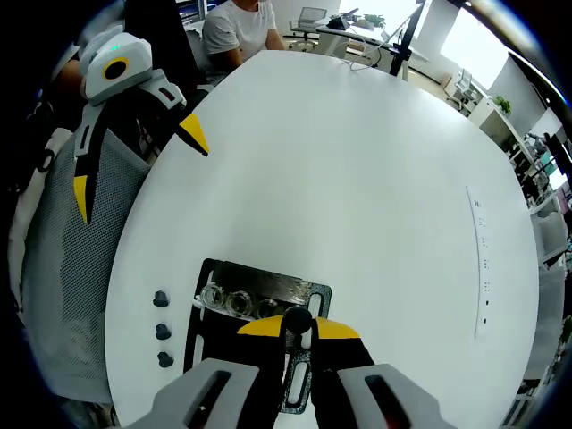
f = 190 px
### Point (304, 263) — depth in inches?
Its depth is about 7.8 in.

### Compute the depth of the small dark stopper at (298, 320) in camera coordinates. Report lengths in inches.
It's roughly 4.5 in from the lens.

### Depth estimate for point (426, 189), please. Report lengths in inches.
It's 9.8 in away.

